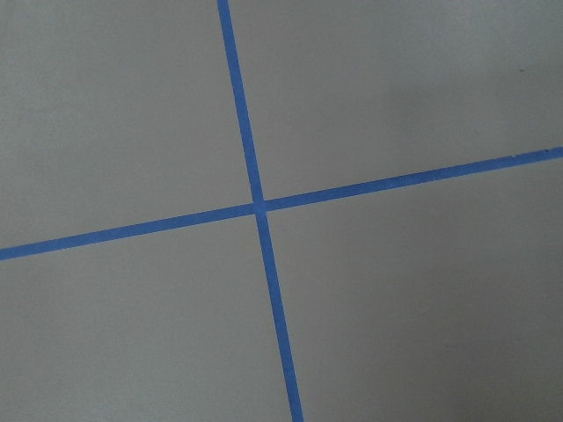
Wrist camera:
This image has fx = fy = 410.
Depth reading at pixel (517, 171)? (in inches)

approx. 14.4 inches

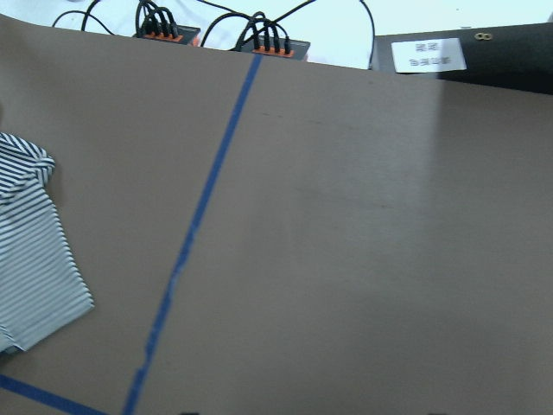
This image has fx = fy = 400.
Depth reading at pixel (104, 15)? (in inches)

approx. 26.9 inches

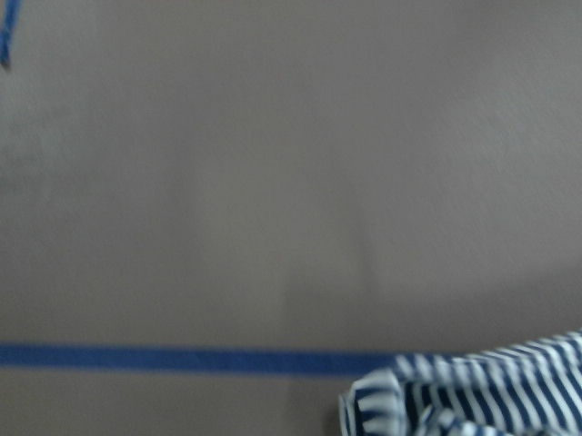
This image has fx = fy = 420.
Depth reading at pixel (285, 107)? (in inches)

approx. 8.6 inches

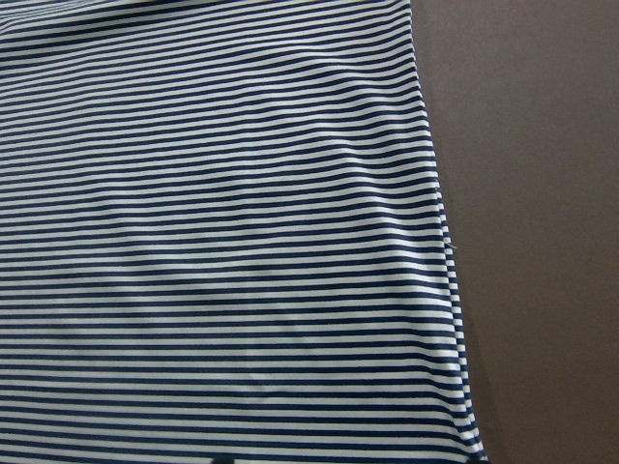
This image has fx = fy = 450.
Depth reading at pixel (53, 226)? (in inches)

approx. 11.4 inches

